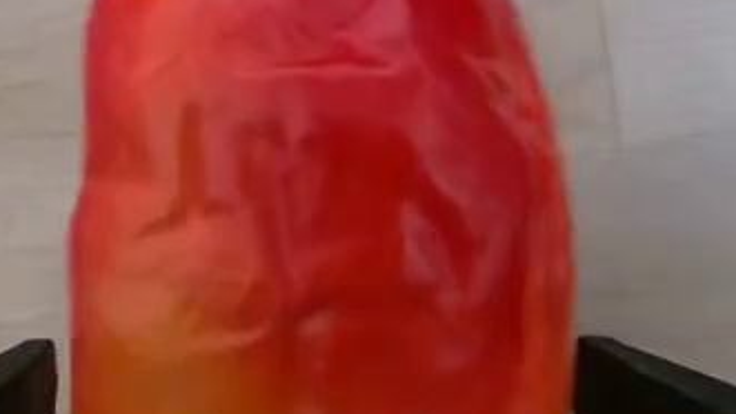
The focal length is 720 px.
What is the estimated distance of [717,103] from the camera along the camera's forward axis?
0.352 ft

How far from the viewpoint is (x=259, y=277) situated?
0.222 feet

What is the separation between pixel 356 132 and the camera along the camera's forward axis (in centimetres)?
6.9

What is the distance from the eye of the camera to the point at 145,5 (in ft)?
0.228

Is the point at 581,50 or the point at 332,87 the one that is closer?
the point at 332,87

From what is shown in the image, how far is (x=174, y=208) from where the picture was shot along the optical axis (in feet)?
0.224

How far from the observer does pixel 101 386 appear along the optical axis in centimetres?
7.0

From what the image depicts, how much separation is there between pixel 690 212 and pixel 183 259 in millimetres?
74

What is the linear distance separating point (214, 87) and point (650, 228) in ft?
0.228

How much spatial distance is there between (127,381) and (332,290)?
23mm

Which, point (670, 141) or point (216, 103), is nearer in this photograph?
point (216, 103)

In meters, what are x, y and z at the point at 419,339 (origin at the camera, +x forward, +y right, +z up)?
(0.071, 0.005, -0.013)

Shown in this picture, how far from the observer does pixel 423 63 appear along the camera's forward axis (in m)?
0.071

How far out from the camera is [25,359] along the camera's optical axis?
88mm

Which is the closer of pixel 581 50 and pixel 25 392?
pixel 25 392

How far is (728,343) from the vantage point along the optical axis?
4.34 inches

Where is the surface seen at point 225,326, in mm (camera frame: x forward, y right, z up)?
(68, -14, -11)

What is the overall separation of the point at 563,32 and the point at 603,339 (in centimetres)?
4.4

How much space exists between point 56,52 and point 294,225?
6.7 cm

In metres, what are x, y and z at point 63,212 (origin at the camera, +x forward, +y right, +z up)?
(0.113, -0.051, -0.001)
